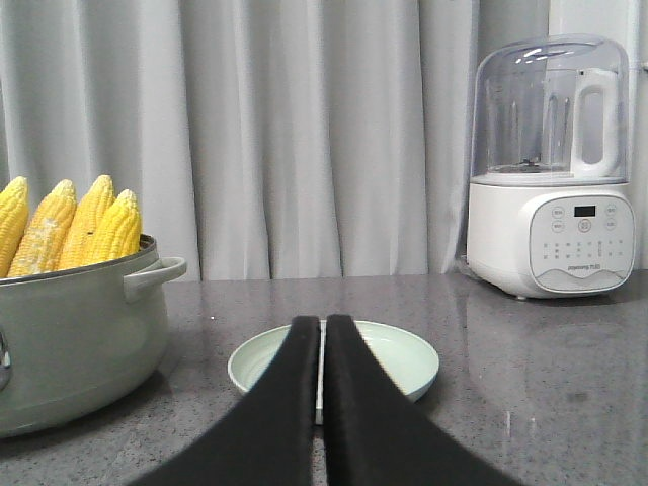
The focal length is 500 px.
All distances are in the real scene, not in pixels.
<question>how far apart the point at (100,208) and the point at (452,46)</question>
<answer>I get 624mm.</answer>
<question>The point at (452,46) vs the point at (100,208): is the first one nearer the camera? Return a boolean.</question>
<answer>false</answer>
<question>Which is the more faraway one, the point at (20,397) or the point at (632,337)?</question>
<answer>I think the point at (632,337).</answer>
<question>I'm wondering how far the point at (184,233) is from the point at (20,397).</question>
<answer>They're about 514mm apart.</answer>
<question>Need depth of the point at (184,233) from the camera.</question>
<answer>It's 879mm away.</answer>
